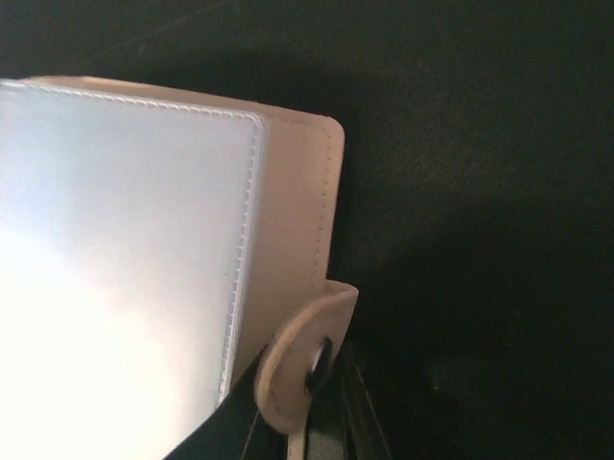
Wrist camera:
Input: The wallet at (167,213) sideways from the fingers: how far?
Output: Left: 3.2 cm
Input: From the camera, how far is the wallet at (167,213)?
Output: 8.1 cm
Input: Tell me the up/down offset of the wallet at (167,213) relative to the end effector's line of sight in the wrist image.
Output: Up: 4.0 cm
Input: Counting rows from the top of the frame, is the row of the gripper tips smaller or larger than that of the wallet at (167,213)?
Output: Larger
